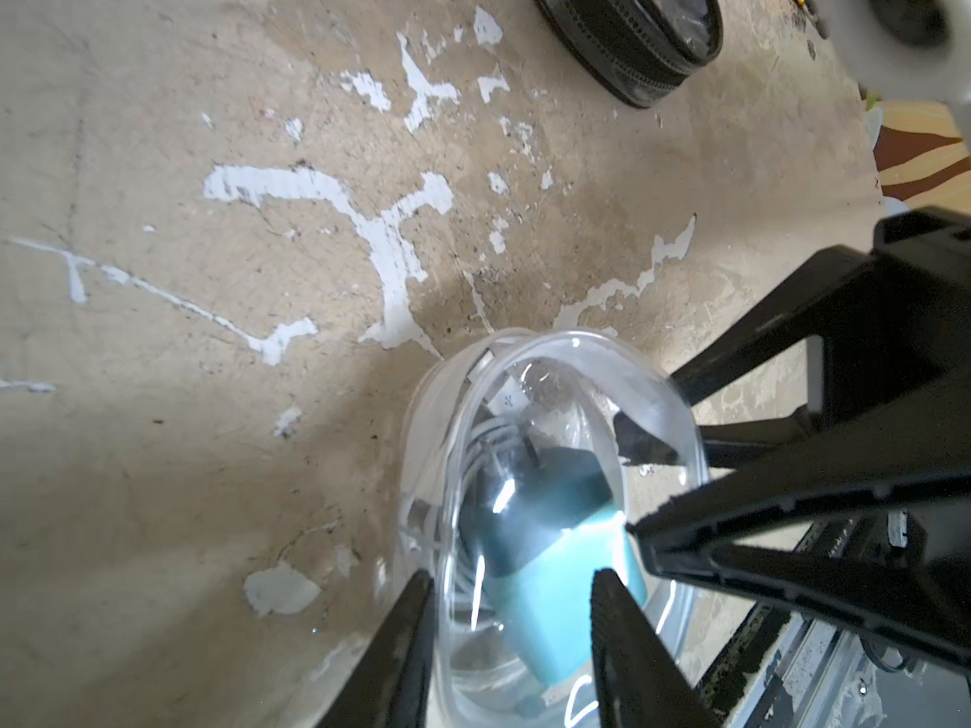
Compared with the jaws, is the teal plug block at x=559, y=572 on the left or the right? Format: JSON
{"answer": "right"}
Along the approach direction, how far must the gripper still advance to reach the teal plug block at x=559, y=572? Use inches. Format: JSON
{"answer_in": 0.5}
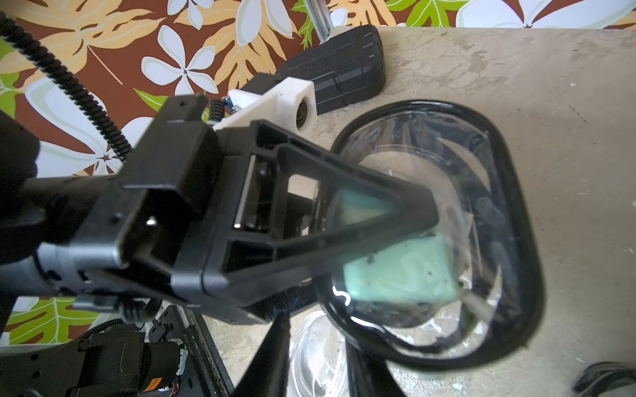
Compared with the jaws, is the mint green plug at x=402, y=271 on the left or the right? Format: JSON
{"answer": "right"}
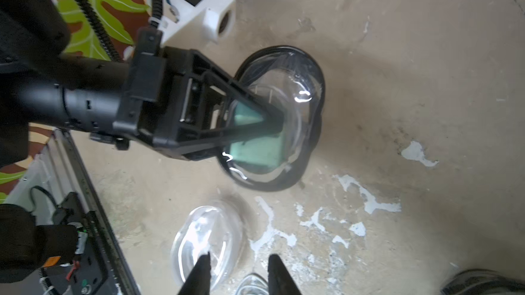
Compared with the jaws, is the mint-green plug at x=258, y=150 on the left or the right? Format: JSON
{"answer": "right"}
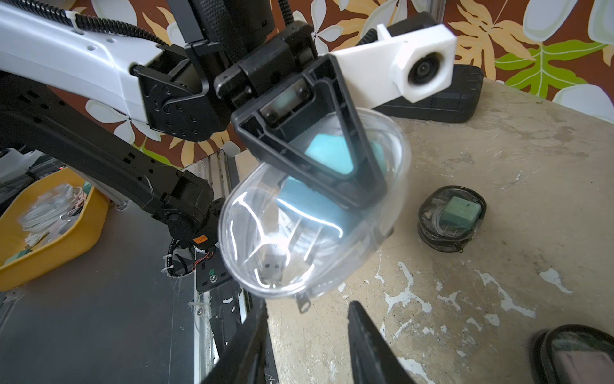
Compared with the jaws, is the black-rimmed pouch at x=451, y=216 on the left or the right? Format: JSON
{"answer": "right"}
